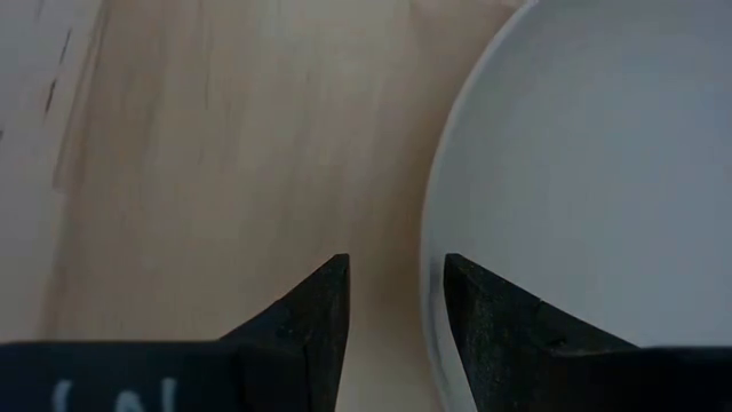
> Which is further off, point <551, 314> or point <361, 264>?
Farther: point <361, 264>
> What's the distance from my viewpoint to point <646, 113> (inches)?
The camera is 5.3 inches from point <646, 113>.
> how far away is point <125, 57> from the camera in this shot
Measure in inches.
Depth: 4.5 inches.
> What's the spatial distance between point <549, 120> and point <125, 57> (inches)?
Just about 5.5 inches.
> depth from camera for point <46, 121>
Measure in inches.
Somewhere near 4.3 inches.
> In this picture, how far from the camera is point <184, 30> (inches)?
Somewhere near 4.6 inches.
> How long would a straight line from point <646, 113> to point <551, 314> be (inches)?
Close to 4.3 inches.
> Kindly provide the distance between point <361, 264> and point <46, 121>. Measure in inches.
The distance is about 4.2 inches.
